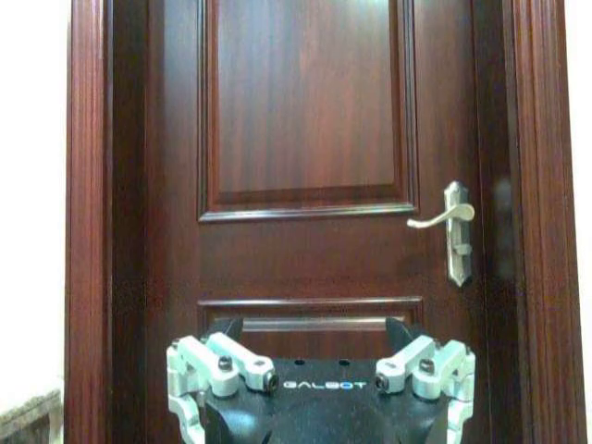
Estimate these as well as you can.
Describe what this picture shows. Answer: A robot gripper with white linkages and a black body is in front of a dark reddish-brown panelled wooden door with a metal lever handle on its right side.
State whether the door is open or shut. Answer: The door appears to be shut.
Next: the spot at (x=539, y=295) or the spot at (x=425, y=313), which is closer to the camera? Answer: the spot at (x=539, y=295)
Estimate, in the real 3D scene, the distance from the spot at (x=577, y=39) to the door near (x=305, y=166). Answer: 47.5 cm
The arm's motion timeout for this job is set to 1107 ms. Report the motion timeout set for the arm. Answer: The motion timeout is set to 1107 ms.
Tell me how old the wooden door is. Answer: The photo can't show the door's age, so I can't tell.
